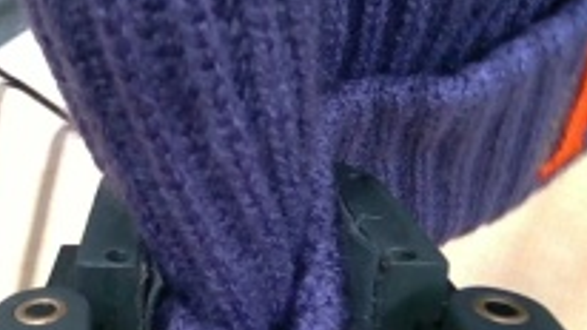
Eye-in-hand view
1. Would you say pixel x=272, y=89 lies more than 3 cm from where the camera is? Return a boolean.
True
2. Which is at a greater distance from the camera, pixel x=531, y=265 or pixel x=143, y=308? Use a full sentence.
As for pixel x=531, y=265 and pixel x=143, y=308, the farther away is pixel x=531, y=265.
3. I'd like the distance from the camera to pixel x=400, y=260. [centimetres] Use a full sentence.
In this image, the depth of pixel x=400, y=260 is roughly 7.1 cm.
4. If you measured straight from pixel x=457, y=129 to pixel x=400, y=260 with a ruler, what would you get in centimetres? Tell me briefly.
Straight-line distance, pixel x=457, y=129 to pixel x=400, y=260: 4.0 cm.
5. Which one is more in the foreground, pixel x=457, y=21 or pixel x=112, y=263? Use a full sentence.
Of the two, pixel x=457, y=21 and pixel x=112, y=263, the one nearest the camera is pixel x=112, y=263.
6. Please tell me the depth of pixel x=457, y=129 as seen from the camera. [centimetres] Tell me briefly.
Pixel x=457, y=129 has a depth from the camera of 10.5 cm.
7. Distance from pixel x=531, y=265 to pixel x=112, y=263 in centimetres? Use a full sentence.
Taking depth into account, pixel x=112, y=263 and pixel x=531, y=265 are 35.8 cm apart.
